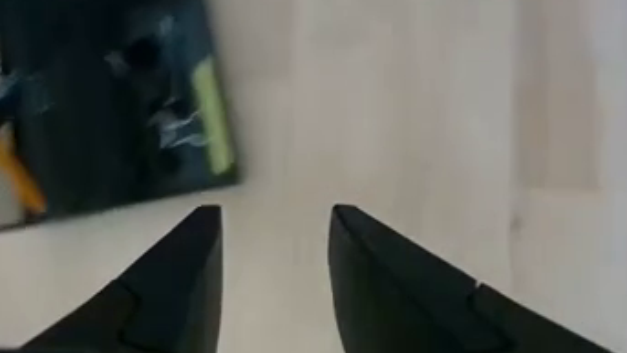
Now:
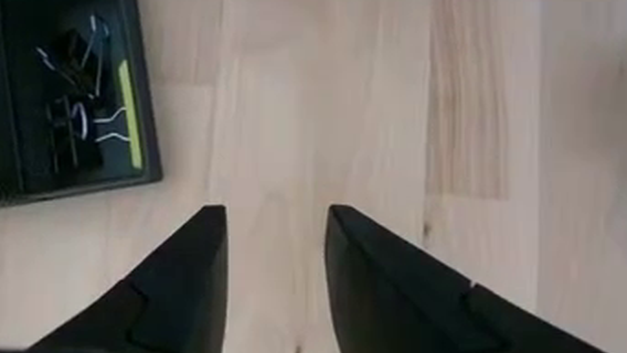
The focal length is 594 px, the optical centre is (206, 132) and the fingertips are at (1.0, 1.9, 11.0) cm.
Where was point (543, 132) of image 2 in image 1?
out of view
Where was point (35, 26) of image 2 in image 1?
[105, 32]
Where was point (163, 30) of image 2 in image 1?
[235, 28]
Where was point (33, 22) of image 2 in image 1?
[103, 28]
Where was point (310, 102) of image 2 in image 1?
[391, 96]
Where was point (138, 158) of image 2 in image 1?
[216, 162]
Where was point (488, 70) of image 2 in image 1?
[579, 57]
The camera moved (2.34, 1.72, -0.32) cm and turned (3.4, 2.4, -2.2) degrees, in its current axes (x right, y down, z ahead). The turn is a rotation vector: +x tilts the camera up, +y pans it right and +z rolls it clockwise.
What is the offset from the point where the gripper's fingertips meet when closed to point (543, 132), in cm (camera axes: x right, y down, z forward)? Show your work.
Match in image 1: out of view, so can't triangulate
Estimated depth ≈ 25.4 cm
Right of the camera ≈ 14.6 cm
Down from the camera ≈ 0.0 cm
From the fingertips = (right, down, depth) - fingertips = (14.6, 0.0, 25.4) - (1.0, 1.9, 11.0) = (13.6, -1.9, 14.4) cm
Would the fingertips close on that exact spot? no
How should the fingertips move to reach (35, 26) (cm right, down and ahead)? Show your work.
Match in image 1: (105, 32)
Lens distortion: small
Corrected for the turn = (105, 32) rotated by (-3.4, -2.4, 2.2) degrees = (83, 63)
Disparity in x = 83 - 35 = 48 px
Pixels from centre = 83 - 206 = -123 px
Depth = (focal length * move right - pixels from centre * move ahead) / disparity = (594 * 2.34 - (-123) * (-0.32)) / 48 = (1389.96 - 39.36) / 48 = 1350.6 / 48 = 28.1 cm
Right of the camera = (x - centre x) * depth / focal length = (35 - 206) * 28.1 / 594 = -8.1 cm
Down from the camera = (y - centre y) * depth / focal length = (26 - 132) * 28.1 / 594 = -5.0 cm
From the fingertips = (right, down, depth) - fingertips = (-8.1, -5.0, 28.1) - (1.0, 1.9, 11.0) = (-9.1, -6.9, 17.1) cm
Would the fingertips close on that exact spot? no
